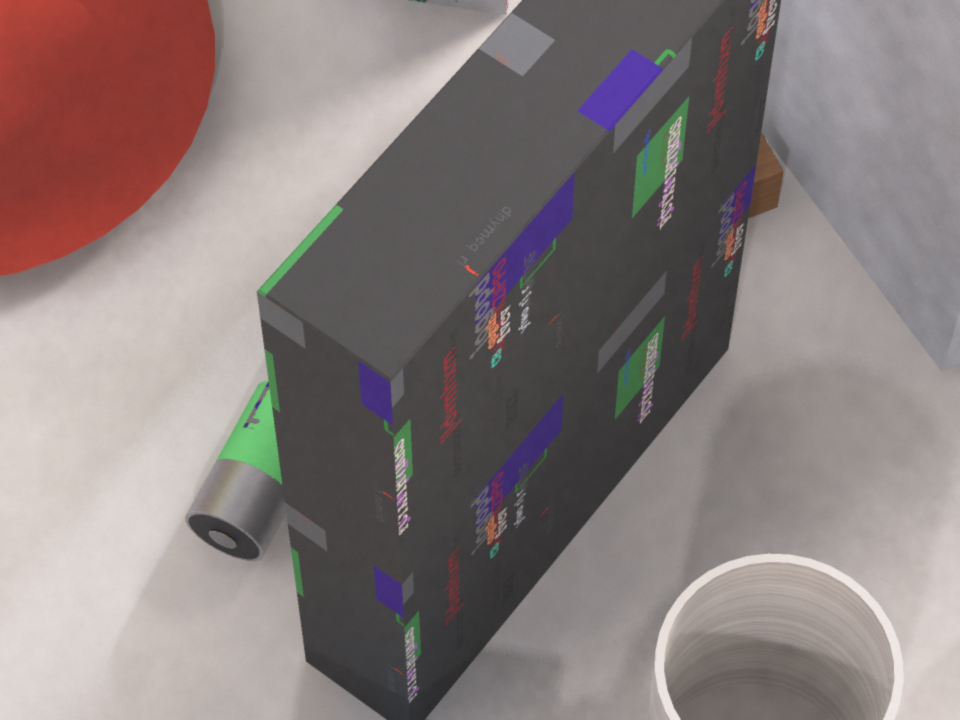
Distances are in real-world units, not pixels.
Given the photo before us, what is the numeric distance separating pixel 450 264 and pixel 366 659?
0.781 feet

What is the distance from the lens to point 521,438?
1015 mm

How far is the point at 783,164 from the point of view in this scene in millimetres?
1232

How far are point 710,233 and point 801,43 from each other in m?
0.124

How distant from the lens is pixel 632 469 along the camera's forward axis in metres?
1.168

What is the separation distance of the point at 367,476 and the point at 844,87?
0.301m

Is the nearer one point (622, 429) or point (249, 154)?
point (622, 429)

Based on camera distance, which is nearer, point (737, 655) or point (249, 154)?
point (737, 655)

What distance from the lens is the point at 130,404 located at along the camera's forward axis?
3.874 feet

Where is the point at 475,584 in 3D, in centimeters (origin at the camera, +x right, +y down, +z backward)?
(-0.2, 7.9, -107.1)

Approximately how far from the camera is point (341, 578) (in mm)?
1029

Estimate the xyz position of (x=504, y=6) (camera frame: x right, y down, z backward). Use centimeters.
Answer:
(1.0, -14.7, -126.1)

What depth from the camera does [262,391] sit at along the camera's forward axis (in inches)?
45.30

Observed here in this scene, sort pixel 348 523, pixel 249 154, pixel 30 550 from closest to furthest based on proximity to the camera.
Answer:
pixel 348 523 → pixel 30 550 → pixel 249 154

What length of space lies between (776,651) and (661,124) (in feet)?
0.769

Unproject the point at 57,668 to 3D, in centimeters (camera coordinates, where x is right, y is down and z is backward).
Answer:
(-15.7, 11.5, -112.9)

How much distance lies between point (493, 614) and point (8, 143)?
0.292m

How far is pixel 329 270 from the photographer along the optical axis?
2.900ft

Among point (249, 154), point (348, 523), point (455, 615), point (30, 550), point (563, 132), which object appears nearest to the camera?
point (563, 132)

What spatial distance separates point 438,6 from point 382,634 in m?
0.330

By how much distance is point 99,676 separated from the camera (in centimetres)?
112.7

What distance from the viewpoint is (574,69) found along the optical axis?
917 mm
